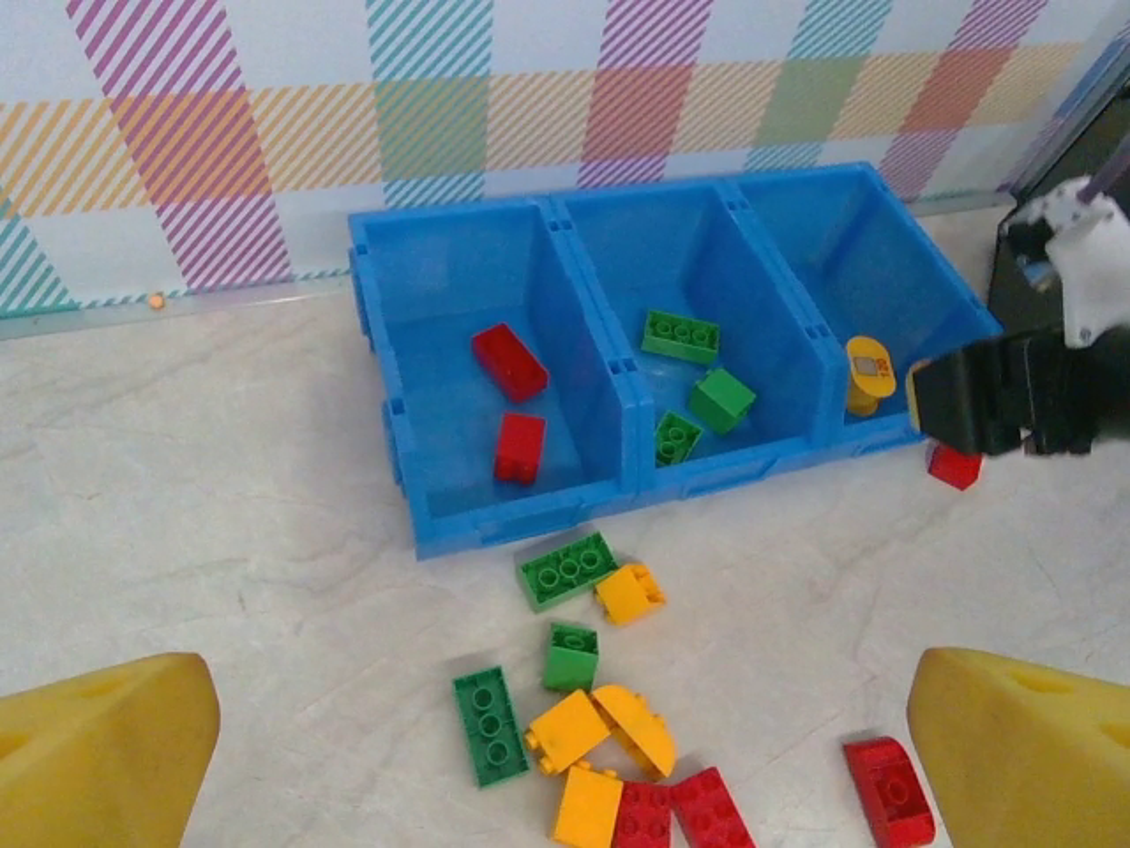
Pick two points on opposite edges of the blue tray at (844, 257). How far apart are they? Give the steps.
Actual span ~ 24.7 cm
Opposite edges: (649, 186), (715, 489)
Span in the image = sqrt((715 - 649)**2 + (489 - 186)**2) = 310 px
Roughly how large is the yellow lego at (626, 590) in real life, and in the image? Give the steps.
Actual span ~ 3.3 cm
Opposite edges: (616, 571), (641, 616)
Span in the image = sqrt((641 - 616)**2 + (616 - 571)**2) = 51 px
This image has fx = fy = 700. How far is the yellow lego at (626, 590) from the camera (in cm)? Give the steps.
Distance from the camera = focal length * actual span / span in the image = 700 * 3.3 / 51 = 45.3 cm
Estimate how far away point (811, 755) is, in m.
0.45
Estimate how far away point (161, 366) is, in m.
0.54
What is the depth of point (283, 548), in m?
0.48
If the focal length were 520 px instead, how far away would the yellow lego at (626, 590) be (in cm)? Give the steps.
Distance from the camera = focal length * actual span / span in the image = 520 * 3.3 / 51 = 33.6 cm
